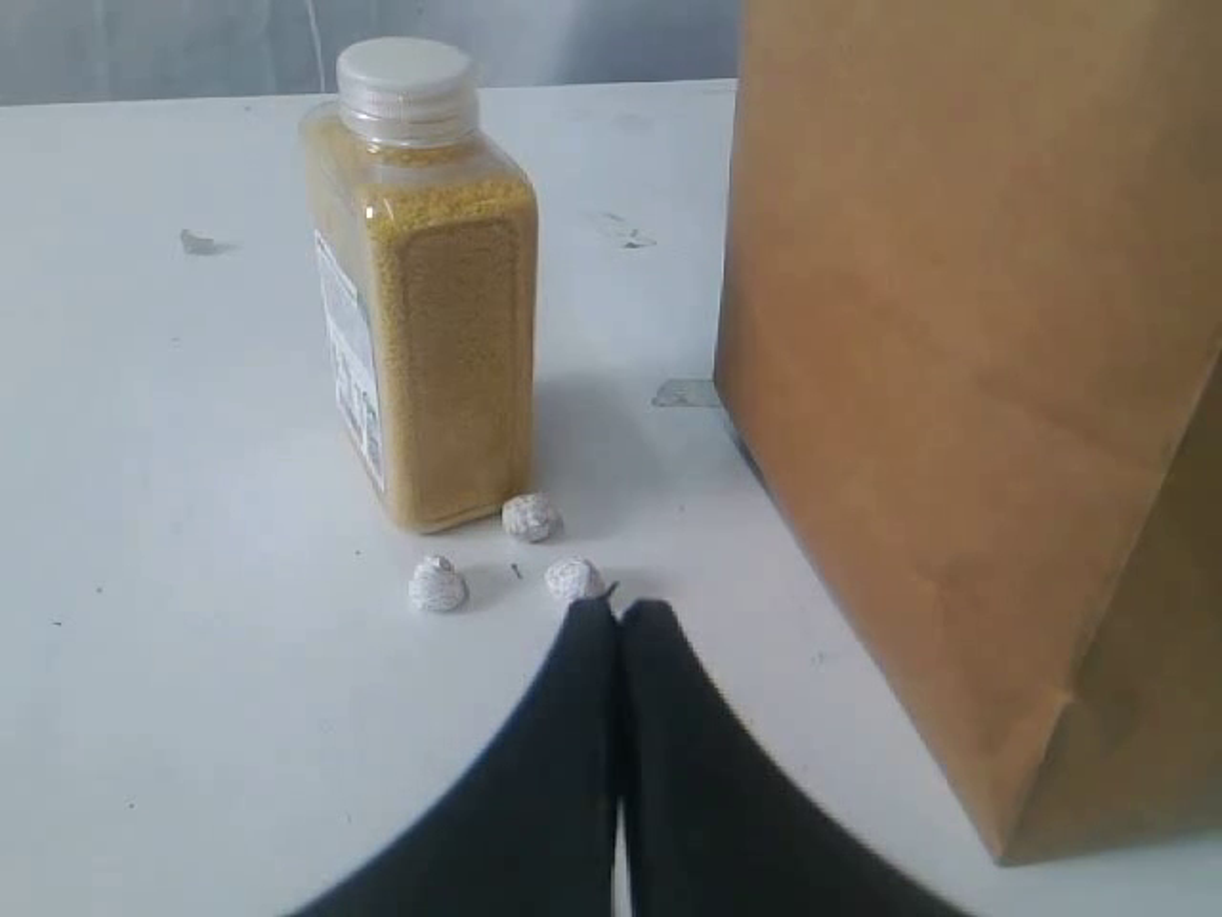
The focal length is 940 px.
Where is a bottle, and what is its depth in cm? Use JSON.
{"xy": [424, 287], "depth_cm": 27.3}
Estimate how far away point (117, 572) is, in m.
0.310
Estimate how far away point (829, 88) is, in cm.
25.7
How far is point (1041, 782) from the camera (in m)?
0.236
